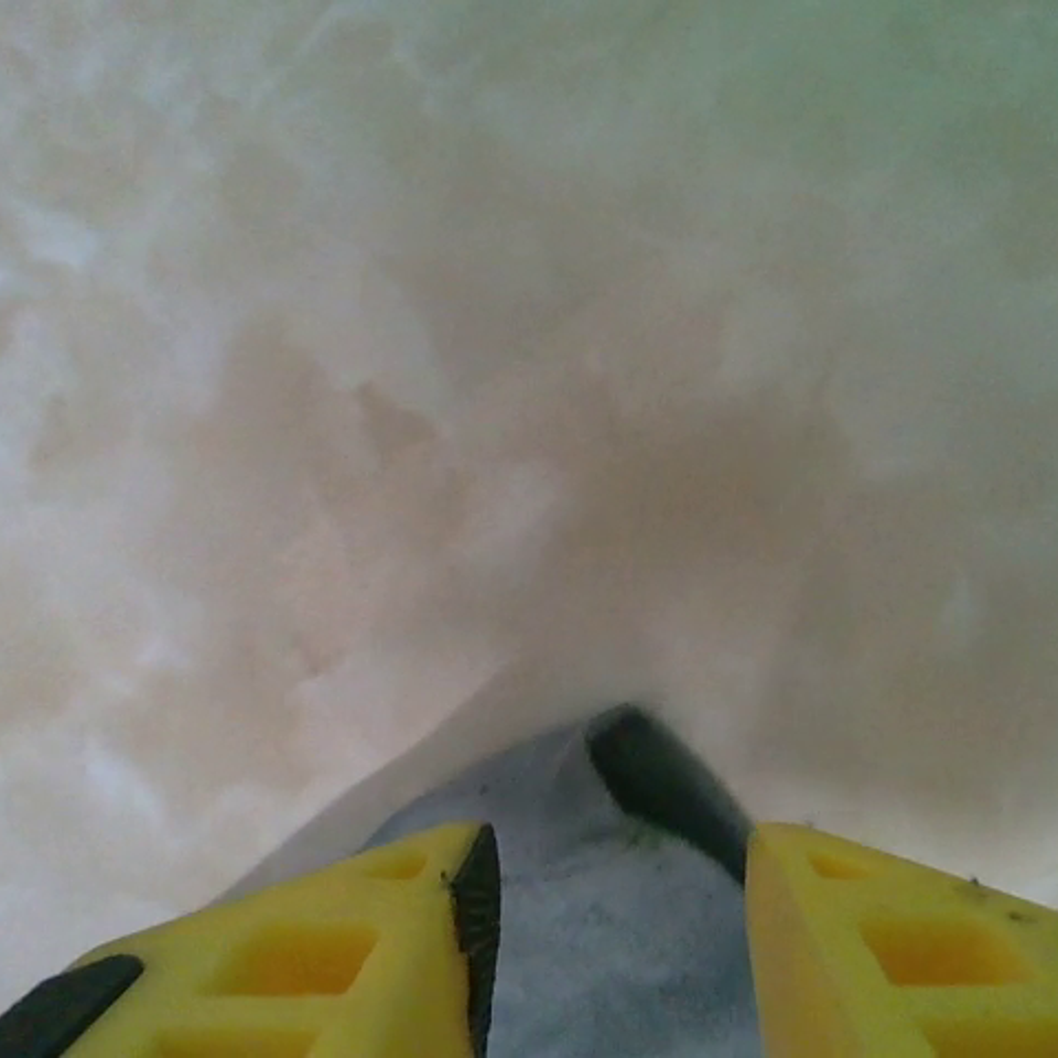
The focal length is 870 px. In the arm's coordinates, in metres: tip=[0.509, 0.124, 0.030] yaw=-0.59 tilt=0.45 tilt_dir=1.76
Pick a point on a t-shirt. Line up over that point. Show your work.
T-shirt: pixel (607, 948)
Spot straight below the gripper: (656, 810)
Error right in the picture ~ -0.007 m
Error up in the picture ~ -0.019 m
Picture right, in the arm's axes = (cos(yaw), sin(yaw)) = (cos(-0.59), sin(-0.59)) = (0.831, -0.556)
Picture up, in the arm's axes = (-sin(yaw), cos(yaw)) = (0.556, 0.831)
Move = error right * picture right + error up * picture up = -0.007 * (0.831, -0.556) + (-0.019) * (0.556, 0.831) = (-0.016, -0.012) m
Goal = tip + move = (0.509, 0.124) + (-0.016, -0.012) = (0.493, 0.112) m
Length of the move = sqrt((-0.016)**2 + (-0.012)**2) = 0.02000 m
Lined up already (within 0.02 m)? 0.02000 >= 0.02, so no
